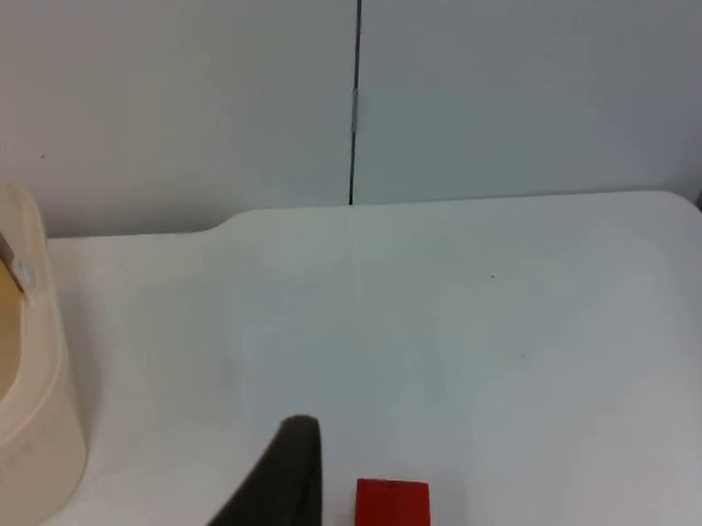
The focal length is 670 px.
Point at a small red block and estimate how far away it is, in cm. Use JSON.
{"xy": [392, 505], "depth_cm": 44.0}
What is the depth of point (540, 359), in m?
0.579
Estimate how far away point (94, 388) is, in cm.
54.2
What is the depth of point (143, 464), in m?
0.501
